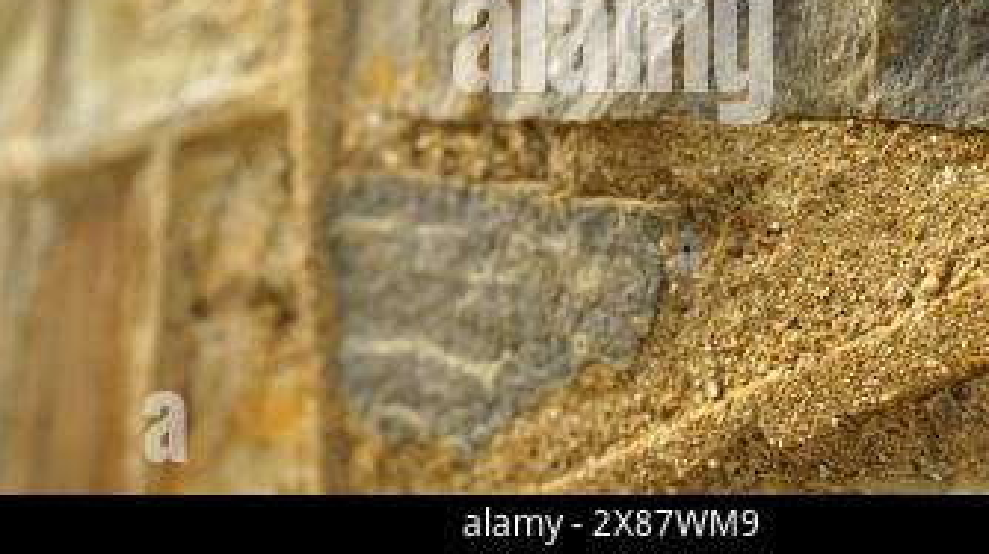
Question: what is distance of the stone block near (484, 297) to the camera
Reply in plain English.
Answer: About 27.3 inches from the camera.

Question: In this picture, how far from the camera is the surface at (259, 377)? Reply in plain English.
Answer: 31.3 inches from the camera.

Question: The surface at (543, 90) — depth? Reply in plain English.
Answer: 26.1 inches, roughly.

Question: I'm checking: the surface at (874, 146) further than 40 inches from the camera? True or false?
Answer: False.

